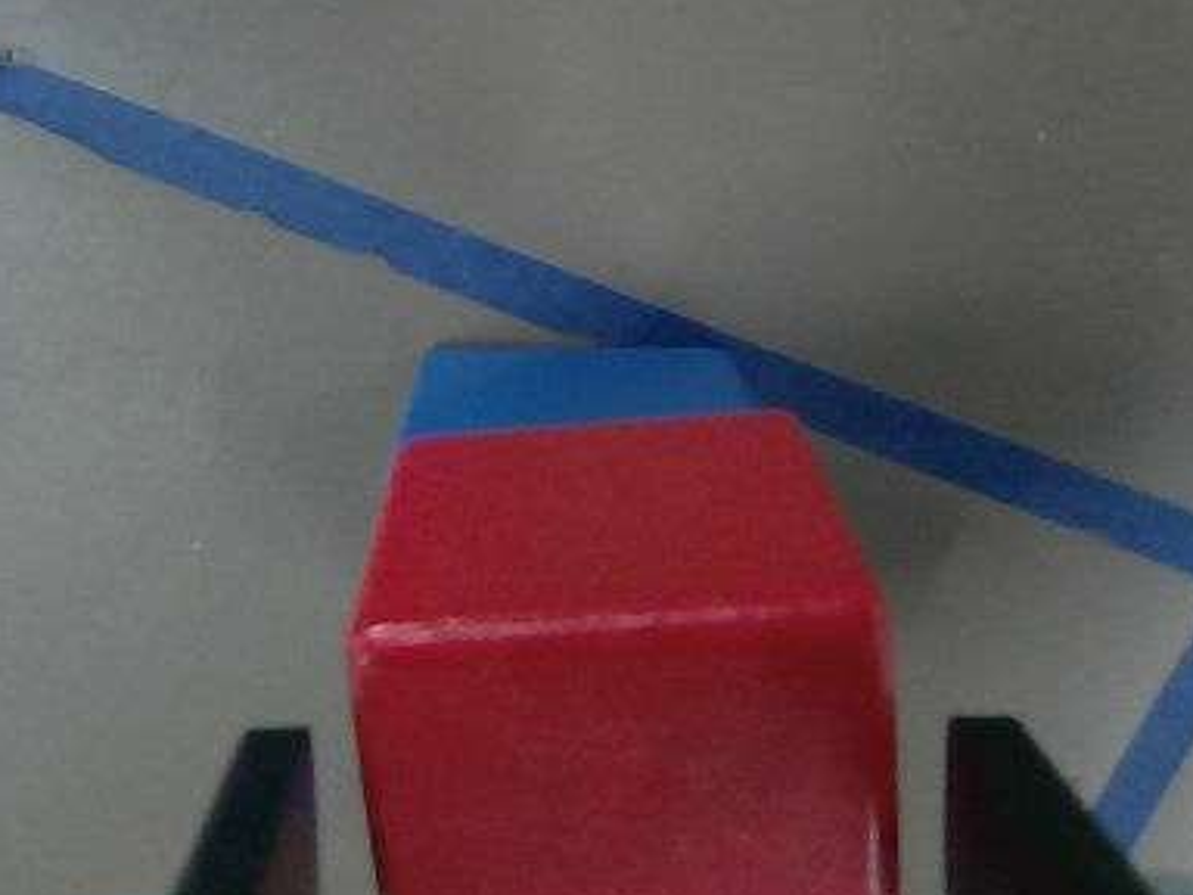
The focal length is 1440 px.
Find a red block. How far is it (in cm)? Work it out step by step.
Pixel: (626, 679)
Edge pixels: (359, 722), (890, 711)
Apparent size = √((890 − 359)² + (722 − 711)²) = 531 px
Physical size ≈ 4.9 cm
Distance = focal length × physical size / apparent size = 1440 × 4.9 / 531 = 13.3 cm
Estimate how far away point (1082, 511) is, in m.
0.23
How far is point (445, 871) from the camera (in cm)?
13.6
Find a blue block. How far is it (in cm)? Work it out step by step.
Pixel: (473, 390)
Edge pixels: (411, 394), (736, 367)
Apparent size = √((736 − 411)² + (394 − 367)²) = 326 px
Physical size ≈ 4.8 cm
Distance = focal length × physical size / apparent size = 1440 × 4.8 / 326 = 21.2 cm
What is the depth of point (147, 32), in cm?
21.2
